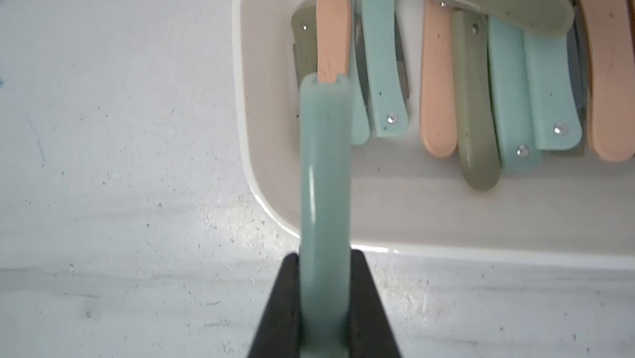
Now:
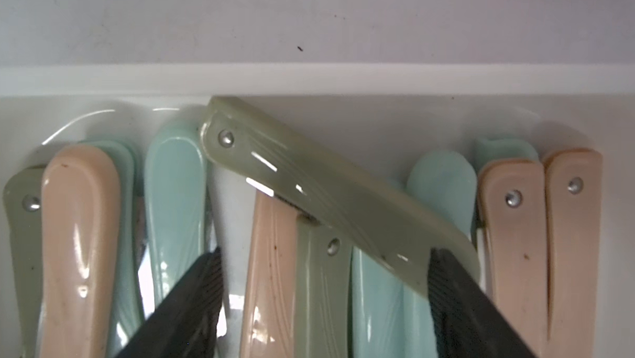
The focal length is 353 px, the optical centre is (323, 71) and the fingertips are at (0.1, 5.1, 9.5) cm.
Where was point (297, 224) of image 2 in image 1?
[450, 18]
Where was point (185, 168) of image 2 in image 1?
out of view
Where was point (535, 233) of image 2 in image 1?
[617, 0]
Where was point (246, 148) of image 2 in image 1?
out of view
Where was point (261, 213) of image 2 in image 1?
[428, 18]
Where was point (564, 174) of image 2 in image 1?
out of view
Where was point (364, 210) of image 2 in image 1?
out of view
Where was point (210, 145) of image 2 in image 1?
out of view
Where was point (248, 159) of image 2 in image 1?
out of view
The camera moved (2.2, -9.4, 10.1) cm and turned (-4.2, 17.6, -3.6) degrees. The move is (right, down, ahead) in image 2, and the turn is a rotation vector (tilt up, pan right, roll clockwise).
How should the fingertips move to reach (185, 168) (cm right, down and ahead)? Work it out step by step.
Same point in image 1: out of view, so can't triangulate
Depth by eye ≈ 13.2 cm
Right of the camera ≈ -5.2 cm
Down from the camera ≈ 3.4 cm
From the fingertips = (right, down, depth) − fingertips = (-5.2, 3.4, 13.2) − (0.1, 5.1, 9.5) = (-5.3, -1.7, 3.7) cm
Would the fingertips close on that exact spot? no
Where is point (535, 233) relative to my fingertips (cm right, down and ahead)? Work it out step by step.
Same point in image 1: (617, 0)
Lens distortion: small, but non-square pixels can throw off triangulation
Depth by eye ≈ 12.2 cm
Right of the camera ≈ 7.3 cm
Down from the camera ≈ 5.2 cm
From the fingertips = (right, down, depth) − fingertips = (7.3, 5.2, 12.2) − (0.1, 5.1, 9.5) = (7.2, 0.1, 2.7) cm
Would the fingertips close on that exact spot? no
